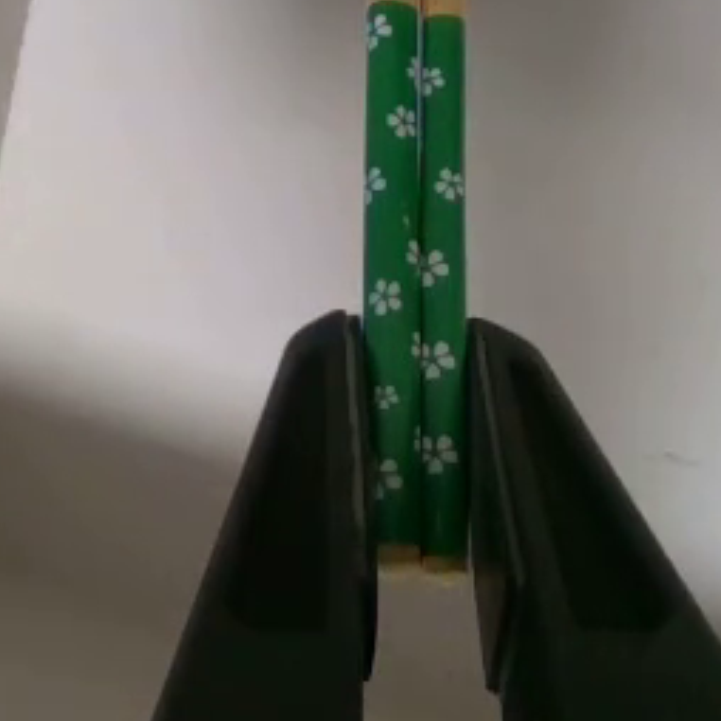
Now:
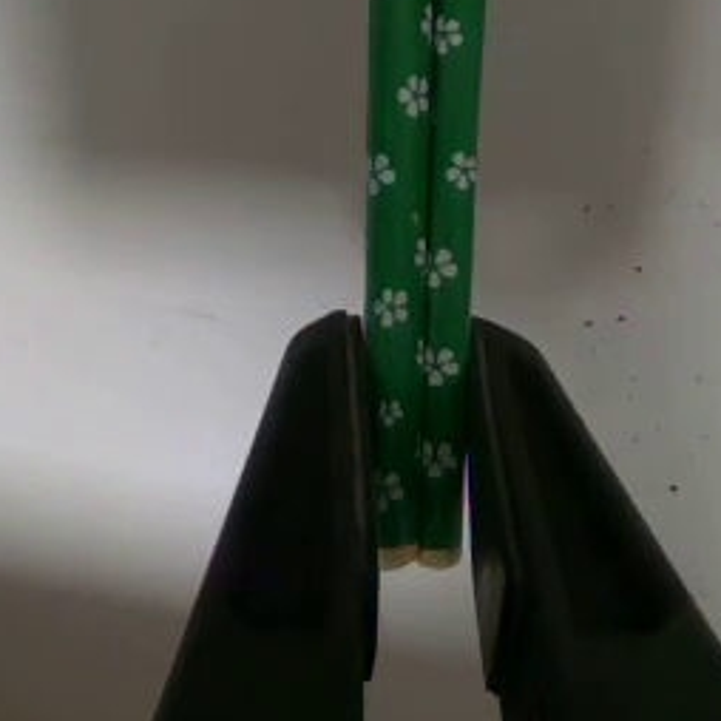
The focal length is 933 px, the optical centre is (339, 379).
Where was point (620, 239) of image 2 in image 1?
[474, 234]
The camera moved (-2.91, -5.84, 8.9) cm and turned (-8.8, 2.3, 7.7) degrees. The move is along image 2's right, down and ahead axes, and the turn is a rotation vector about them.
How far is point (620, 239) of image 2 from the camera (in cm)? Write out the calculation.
In image 1: (474, 234)
Lens distortion: small
With the camera's turn undone = (474, 234) rotated by (8.8, -2.3, -7.7) degrees = (409, 69)
Parallax in x = 409 − 620 = -211 px
Pixels from centre = 409 − 339 = 70 px
Depth = (focal length × move right − pixels from centre × move ahead) / parallax = (933 × (-2.91) − 70 × 8.9) / (-211) = (-2715.03 − 623) / (-211) = -3338.03 / (-211) = 15.8 cm
